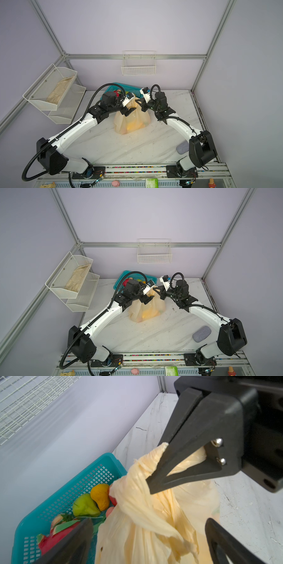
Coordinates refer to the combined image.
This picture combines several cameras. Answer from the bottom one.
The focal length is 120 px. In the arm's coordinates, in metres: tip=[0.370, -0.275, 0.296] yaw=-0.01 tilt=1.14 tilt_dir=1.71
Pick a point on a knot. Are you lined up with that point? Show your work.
Knot: pixel (137, 473)
Spot straight below the gripper: (182, 544)
Offset right in the image ~ 0.004 m
Offset up in the image ~ 0.027 m
Image right, in the arm's axes = (cos(yaw), sin(yaw)) = (cos(-0.01), sin(-0.01)) = (1.000, -0.010)
Image up, in the arm's axes = (-sin(yaw), cos(yaw)) = (0.010, 1.000)
Move = offset right * image right + offset up * image up = 0.004 * (1.000, -0.010) + 0.027 * (0.010, 1.000) = (0.004, 0.027) m
Target = tip + move = (0.370, -0.275) + (0.004, 0.027) = (0.374, -0.248) m
Distance to move = sqrt(0.004**2 + 0.027**2) = 0.027 m
Lined up (within 0.02 m)? 0.027 >= 0.02, so no
